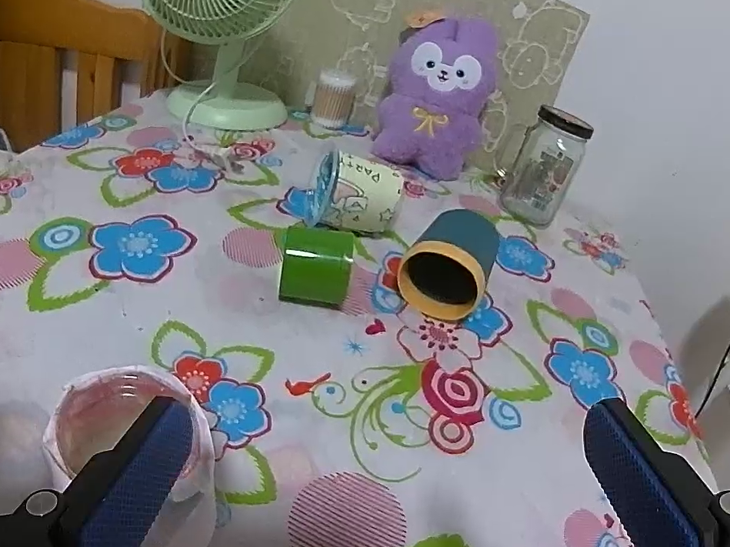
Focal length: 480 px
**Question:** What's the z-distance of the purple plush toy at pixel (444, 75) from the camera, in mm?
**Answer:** 561 mm.

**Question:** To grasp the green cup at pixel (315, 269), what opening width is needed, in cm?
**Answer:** 4.6 cm.

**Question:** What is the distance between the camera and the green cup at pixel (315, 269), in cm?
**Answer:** 31.1 cm.

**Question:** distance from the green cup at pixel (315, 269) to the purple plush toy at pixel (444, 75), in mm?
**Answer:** 370 mm.

